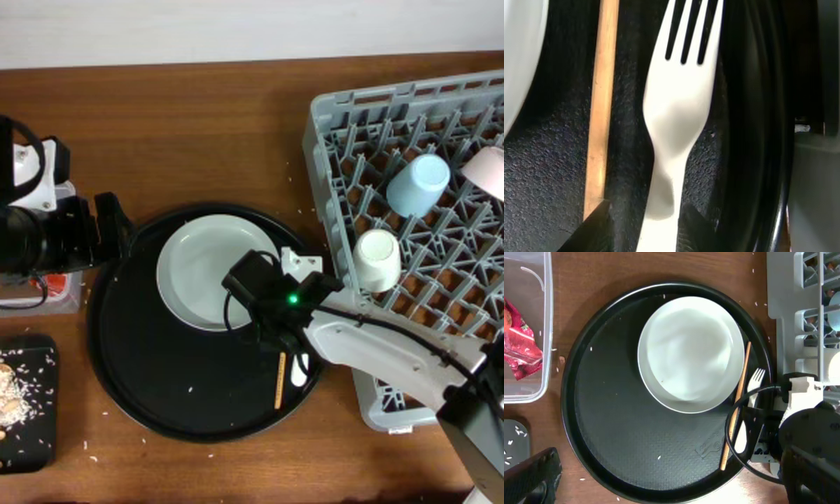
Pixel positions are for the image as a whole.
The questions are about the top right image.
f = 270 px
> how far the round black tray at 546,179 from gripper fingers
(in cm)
That's about 4.4 centimetres.
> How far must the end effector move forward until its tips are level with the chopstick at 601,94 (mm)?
That'd be 24 millimetres.
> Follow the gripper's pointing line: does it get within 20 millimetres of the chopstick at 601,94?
no
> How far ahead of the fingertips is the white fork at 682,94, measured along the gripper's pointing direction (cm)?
2.4 centimetres from the fingertips.
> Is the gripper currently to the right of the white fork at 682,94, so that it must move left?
no
